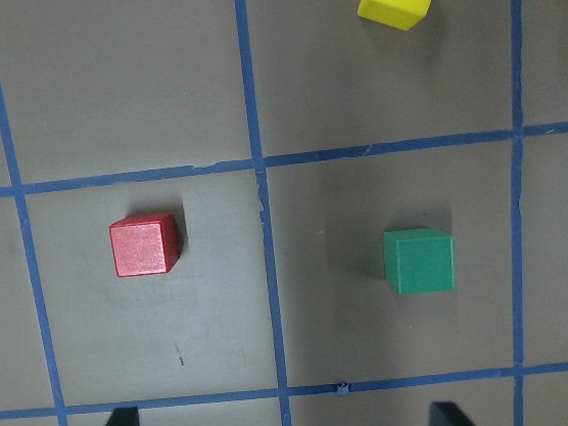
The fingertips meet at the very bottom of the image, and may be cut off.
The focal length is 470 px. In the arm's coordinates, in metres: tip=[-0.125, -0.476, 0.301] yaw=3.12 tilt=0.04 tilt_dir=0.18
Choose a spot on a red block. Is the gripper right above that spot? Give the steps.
Red block: pixel (144, 240)
Spot straight below the gripper: (271, 264)
Error right in the picture ≈ -0.112 m
Error up in the picture ≈ 0.032 m
Picture right, in the arm's axes = (cos(yaw), sin(yaw)) = (cos(3.12), sin(3.12)) = (-1.000, 0.022)
Picture up, in the arm's axes = (-sin(yaw), cos(yaw)) = (-0.022, -1.000)
Move = error right × picture right + error up × picture up = -0.112 × (-1.000, 0.022) + 0.032 × (-0.022, -1.000) = (0.111, -0.034) m
New position = tip + move = (-0.125, -0.476) + (0.111, -0.034) = (-0.014, -0.510) m
Length of the move = √(0.111² + (-0.034)²) = 0.116 m
Lined up (within 0.02 m)? 0.116 ≥ 0.02, so no
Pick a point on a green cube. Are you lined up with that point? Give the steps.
Green cube: pixel (419, 261)
Spot straight below the gripper: (271, 264)
Error right in the picture ≈ 0.130 m
Error up in the picture ≈ 0.009 m
Picture right, in the arm's axes = (cos(yaw), sin(yaw)) = (cos(3.12), sin(3.12)) = (-1.000, 0.022)
Picture up, in the arm's axes = (-sin(yaw), cos(yaw)) = (-0.022, -1.000)
Move = error right × picture right + error up × picture up = 0.130 × (-1.000, 0.022) + 0.009 × (-0.022, -1.000) = (-0.130, -0.006) m
New position = tip + move = (-0.125, -0.476) + (-0.130, -0.006) = (-0.255, -0.482) m
Length of the move = √((-0.130)² + (-0.006)²) = 0.130 m
Lined up (within 0.02 m)? 0.130 ≥ 0.02, so no
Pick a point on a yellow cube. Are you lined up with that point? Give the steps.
Yellow cube: pixel (400, 13)
Spot straight below the gripper: (271, 264)
Error right in the picture ≈ 0.108 m
Error up in the picture ≈ 0.215 m
Picture right, in the arm's axes = (cos(yaw), sin(yaw)) = (cos(3.12), sin(3.12)) = (-1.000, 0.022)
Picture up, in the arm's axes = (-sin(yaw), cos(yaw)) = (-0.022, -1.000)
Move = error right × picture right + error up × picture up = 0.108 × (-1.000, 0.022) + 0.215 × (-0.022, -1.000) = (-0.113, -0.213) m
New position = tip + move = (-0.125, -0.476) + (-0.113, -0.213) = (-0.238, -0.689) m
Length of the move = √((-0.113)² + (-0.213)²) = 0.241 m
Lined up (within 0.02 m)? 0.241 ≥ 0.02, so no
